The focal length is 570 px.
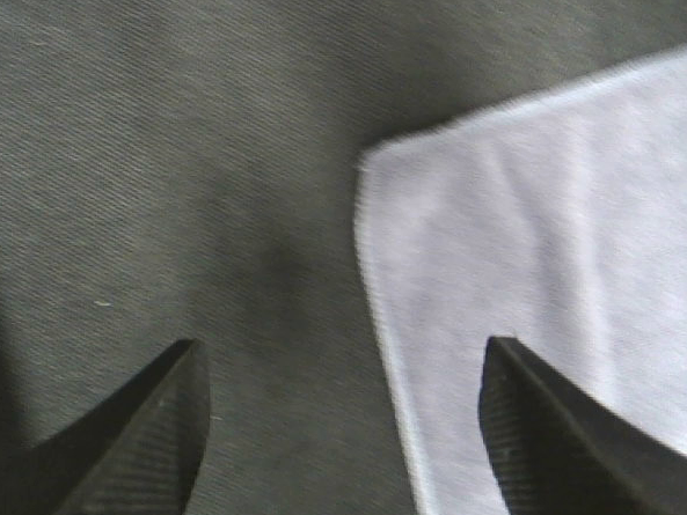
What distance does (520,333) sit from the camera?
0.765 ft

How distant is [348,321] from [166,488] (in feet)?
0.464

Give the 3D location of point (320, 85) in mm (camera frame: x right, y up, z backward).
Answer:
(-10, 72, -234)

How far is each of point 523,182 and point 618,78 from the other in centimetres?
5.8

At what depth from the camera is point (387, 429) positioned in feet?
0.767

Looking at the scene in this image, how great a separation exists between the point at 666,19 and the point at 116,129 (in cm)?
23.1

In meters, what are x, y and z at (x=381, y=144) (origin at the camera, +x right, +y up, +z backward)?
(0.016, 0.047, -0.233)

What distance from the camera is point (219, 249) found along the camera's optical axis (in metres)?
0.234

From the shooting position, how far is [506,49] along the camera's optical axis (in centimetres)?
23.4

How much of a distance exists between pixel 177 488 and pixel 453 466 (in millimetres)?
156

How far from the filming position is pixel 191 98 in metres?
0.234

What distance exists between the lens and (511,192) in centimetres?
23.3

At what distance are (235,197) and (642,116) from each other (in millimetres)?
169

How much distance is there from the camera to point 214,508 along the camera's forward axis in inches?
9.23

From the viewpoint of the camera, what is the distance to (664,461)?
7.6cm

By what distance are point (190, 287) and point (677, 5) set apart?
232 millimetres

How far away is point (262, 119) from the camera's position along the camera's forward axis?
0.768 feet

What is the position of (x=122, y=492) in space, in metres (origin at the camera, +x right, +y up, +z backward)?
(-0.029, -0.031, -0.078)
